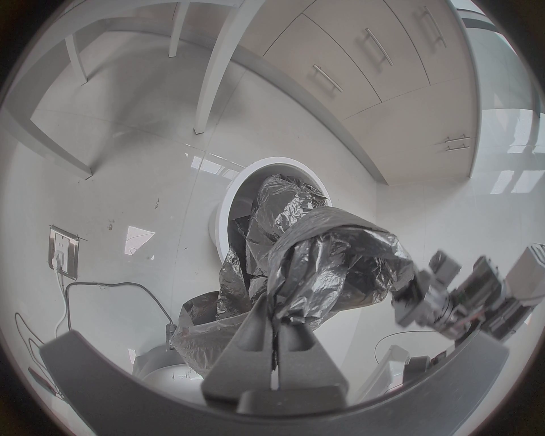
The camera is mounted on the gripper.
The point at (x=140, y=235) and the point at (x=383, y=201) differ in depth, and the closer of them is the point at (x=140, y=235).
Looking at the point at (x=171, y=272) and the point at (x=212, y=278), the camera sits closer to the point at (x=171, y=272).
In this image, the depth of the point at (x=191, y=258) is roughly 356 millimetres.
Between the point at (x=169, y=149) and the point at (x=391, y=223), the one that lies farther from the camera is the point at (x=391, y=223).
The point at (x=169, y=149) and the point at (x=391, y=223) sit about 1354 millimetres from each other.
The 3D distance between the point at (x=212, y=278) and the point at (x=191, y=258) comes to 83 millimetres.
